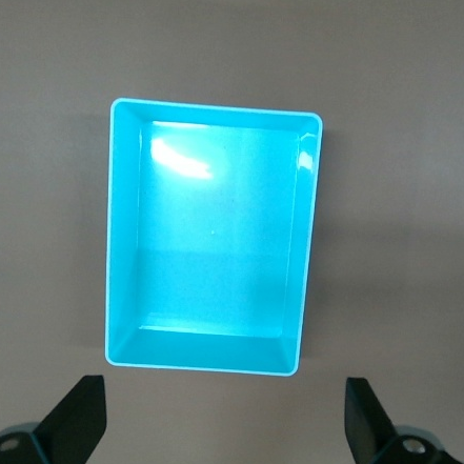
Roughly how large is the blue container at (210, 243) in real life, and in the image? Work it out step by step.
Actual size ≈ 32.5 cm
Edge pixels: (196, 370), (217, 106)
Size in pixels = √((217 − 196)² + (370 − 106)²) = 265 px
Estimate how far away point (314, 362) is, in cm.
62.1
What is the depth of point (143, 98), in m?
0.552
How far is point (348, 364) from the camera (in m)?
0.623
